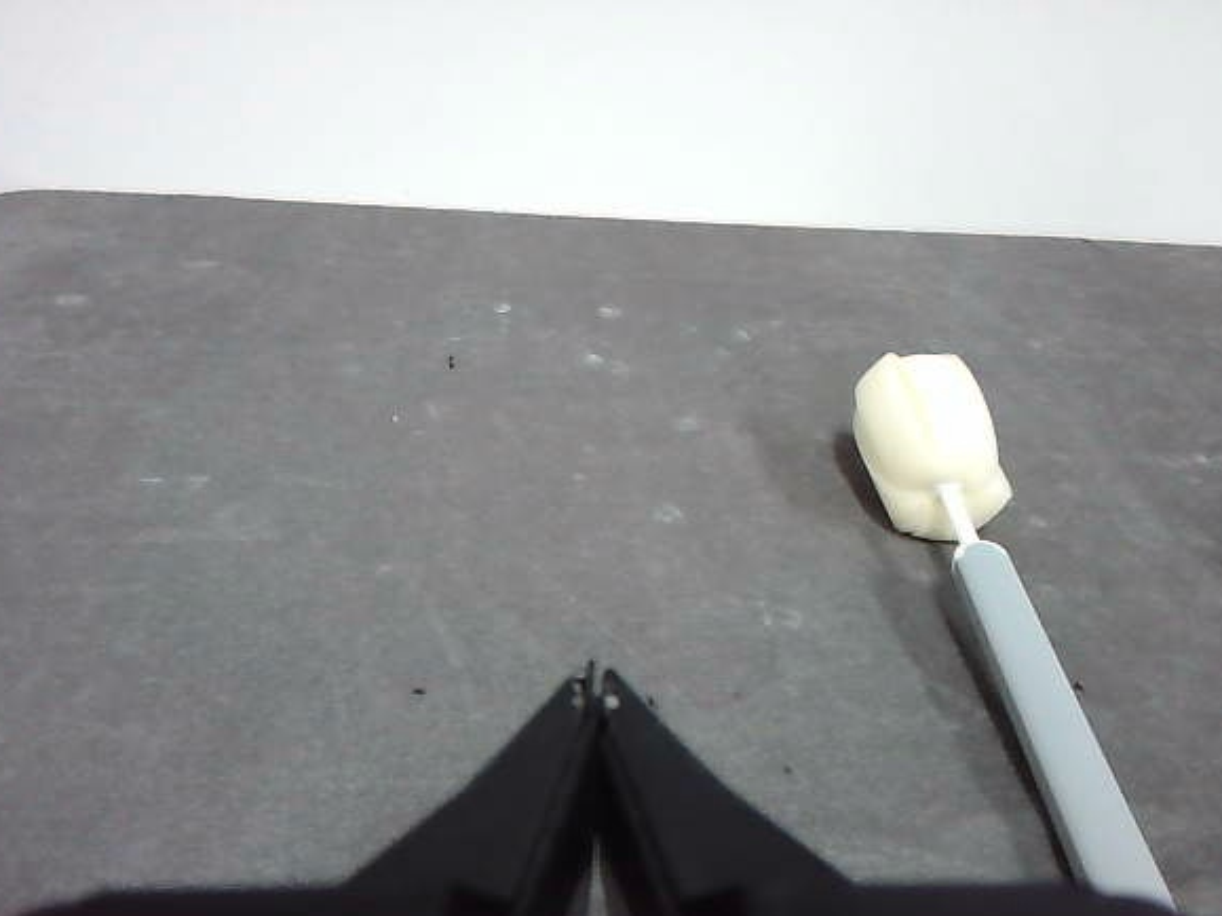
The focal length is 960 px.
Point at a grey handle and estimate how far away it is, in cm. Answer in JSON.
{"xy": [1096, 824], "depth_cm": 25.6}
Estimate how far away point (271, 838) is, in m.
0.245
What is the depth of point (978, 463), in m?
0.373
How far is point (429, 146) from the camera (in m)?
0.690
